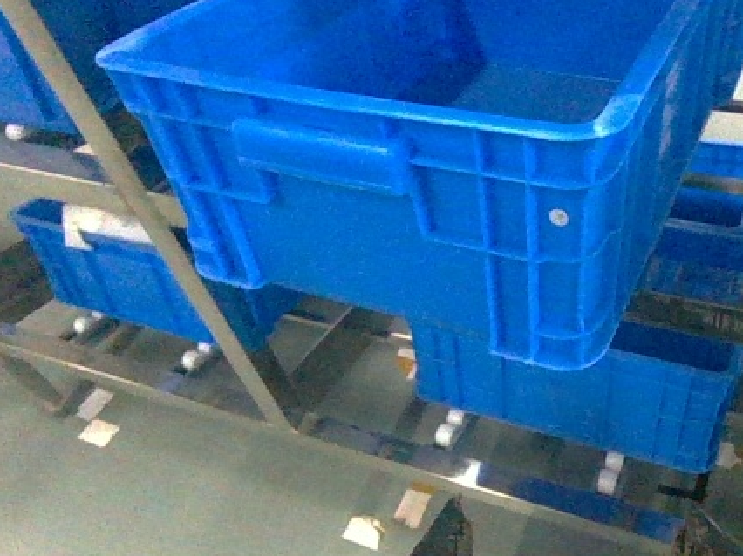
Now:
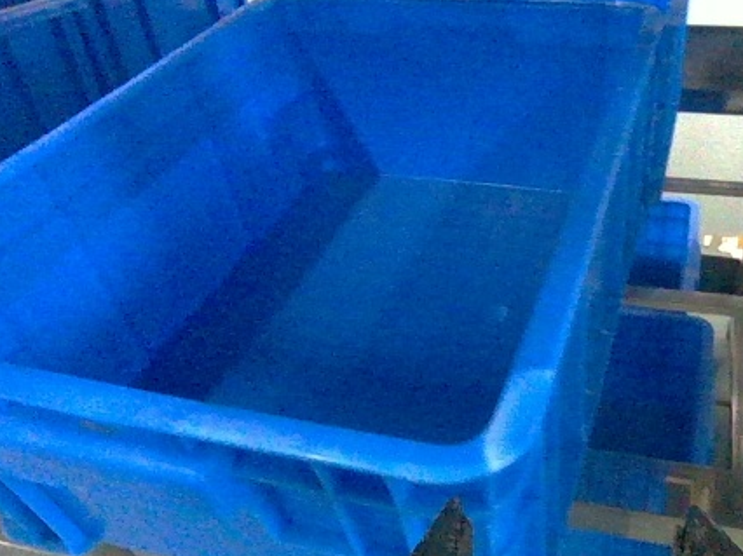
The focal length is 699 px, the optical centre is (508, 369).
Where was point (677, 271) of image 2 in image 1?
[739, 213]
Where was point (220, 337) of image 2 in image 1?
hidden
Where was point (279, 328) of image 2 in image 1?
hidden
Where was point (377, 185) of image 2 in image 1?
[485, 74]
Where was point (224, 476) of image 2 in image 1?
[406, 157]
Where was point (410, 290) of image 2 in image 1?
hidden
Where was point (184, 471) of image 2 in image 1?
[381, 147]
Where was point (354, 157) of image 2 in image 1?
[468, 49]
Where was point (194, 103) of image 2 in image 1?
out of view
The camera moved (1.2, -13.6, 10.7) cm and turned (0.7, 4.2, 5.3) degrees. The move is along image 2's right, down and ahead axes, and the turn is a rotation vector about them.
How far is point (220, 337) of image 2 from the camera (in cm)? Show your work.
Match in image 1: hidden, so can't triangulate
Depth ≈ 51.2 cm
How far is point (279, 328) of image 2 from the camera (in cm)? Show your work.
Match in image 1: hidden, so can't triangulate
Depth ≈ 52.0 cm
